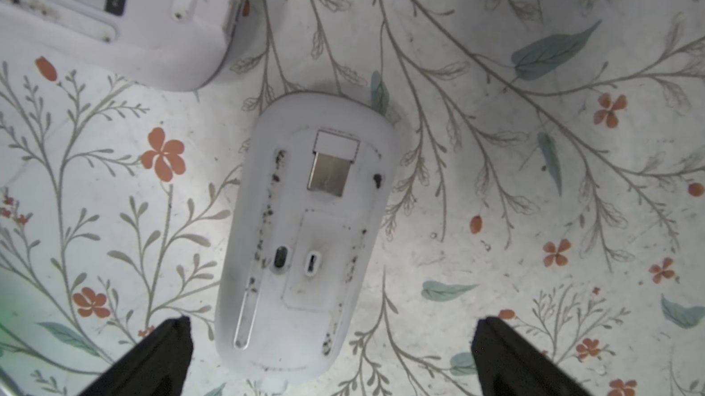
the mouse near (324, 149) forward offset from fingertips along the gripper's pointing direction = 33 mm
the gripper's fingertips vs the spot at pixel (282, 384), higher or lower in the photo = Higher
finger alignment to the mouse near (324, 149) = Left: 1 mm; up: 45 mm
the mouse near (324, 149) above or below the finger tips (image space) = Above
